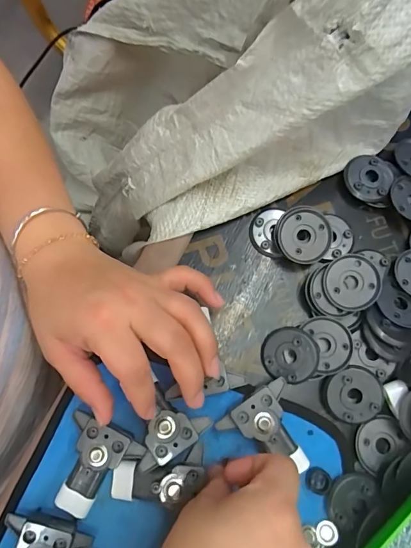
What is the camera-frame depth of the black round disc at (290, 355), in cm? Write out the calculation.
Edges: (260, 355), (319, 355)
True size parallel to the image plane ≈ 4.5 cm
Apparent size = 319 - 260 = 59 px
Focal length ≈ 390 px
Distance = focal length × true size / apparent size = 390 × 4.5 / 59 = 29.7 cm
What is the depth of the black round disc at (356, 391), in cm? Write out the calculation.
Edges: (321, 396), (383, 396)
True size parallel to the image plane ≈ 4.6 cm
Apparent size = 383 - 321 = 62 px
Distance = focal length × true size / apparent size = 390 × 4.6 / 62 = 28.9 cm
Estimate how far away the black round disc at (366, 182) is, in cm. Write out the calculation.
Edges: (343, 178), (394, 178)
True size parallel to the image plane ≈ 4.3 cm
Apparent size = 394 - 343 = 51 px
Distance = focal length × true size / apparent size = 390 × 4.3 / 51 = 32.9 cm
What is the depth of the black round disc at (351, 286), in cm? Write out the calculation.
Edges: (322, 283), (381, 283)
True size parallel to the image plane ≈ 4.5 cm
Apparent size = 381 - 322 = 59 px
Distance = focal length × true size / apparent size = 390 × 4.5 / 59 = 29.7 cm
